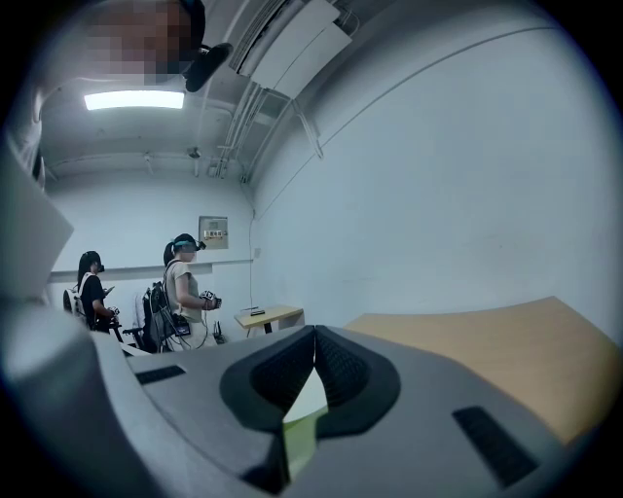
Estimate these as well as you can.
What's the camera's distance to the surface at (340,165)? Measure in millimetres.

1048 mm

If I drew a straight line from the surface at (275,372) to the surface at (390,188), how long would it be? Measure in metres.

0.947 m

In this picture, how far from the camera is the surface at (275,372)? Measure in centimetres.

7.1 cm

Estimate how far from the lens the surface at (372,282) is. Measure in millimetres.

886 mm

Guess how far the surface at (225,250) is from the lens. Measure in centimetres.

219.3 cm

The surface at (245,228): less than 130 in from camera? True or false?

true

